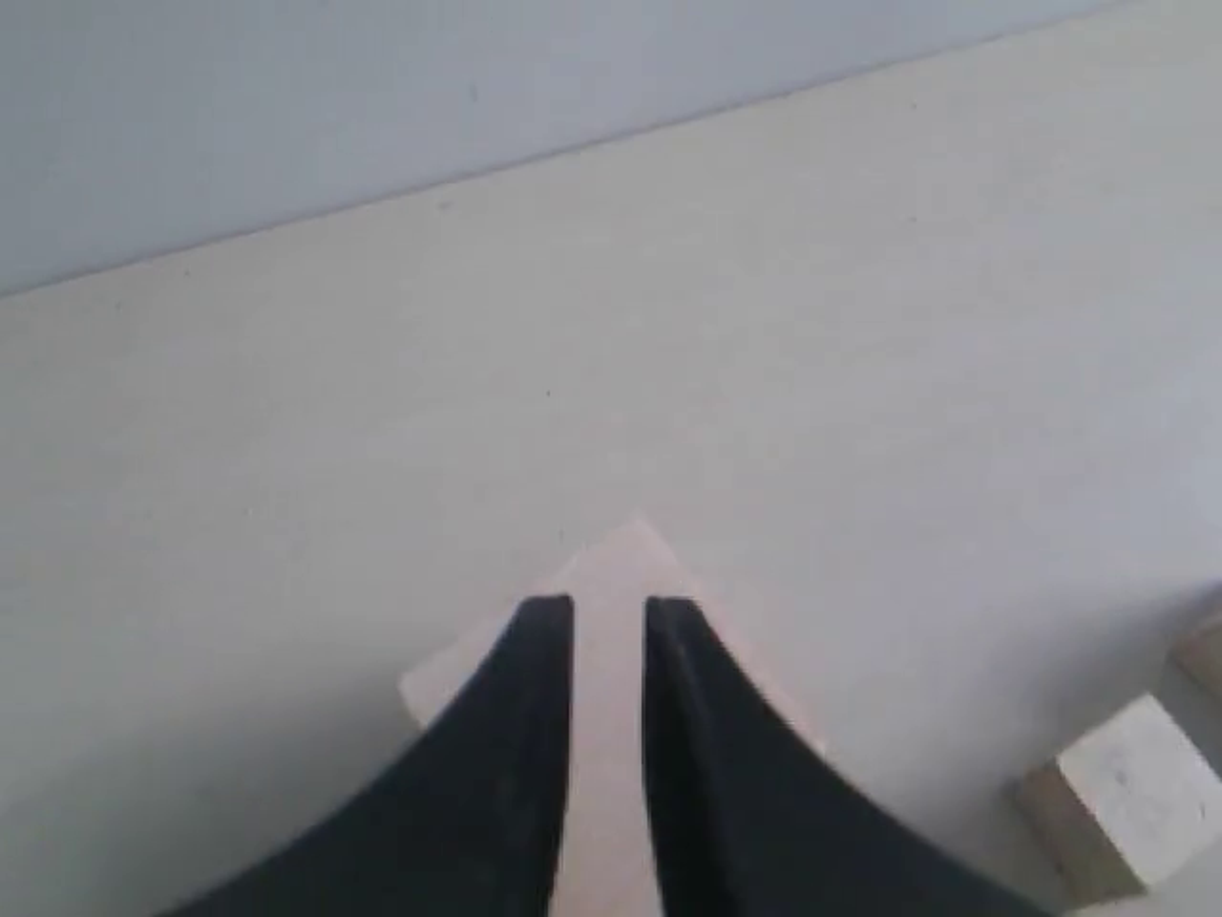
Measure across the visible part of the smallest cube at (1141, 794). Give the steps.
Physical span ≈ 5.5 cm
Opposite edges: (1053, 858), (1200, 753)
Apparent span = √((1200 − 1053)² + (858 − 753)²) = 181 px
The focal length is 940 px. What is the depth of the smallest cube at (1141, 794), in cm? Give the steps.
Depth = focal length × physical span ÷ apparent span = 940 × 5.5 ÷ 181 = 28.6 cm
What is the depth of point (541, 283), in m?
0.410
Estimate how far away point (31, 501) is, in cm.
35.1
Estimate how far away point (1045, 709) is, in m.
0.321
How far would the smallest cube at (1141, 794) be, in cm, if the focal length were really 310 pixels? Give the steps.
Depth = focal length × physical span ÷ apparent span = 310 × 5.5 ÷ 181 = 9.4 cm
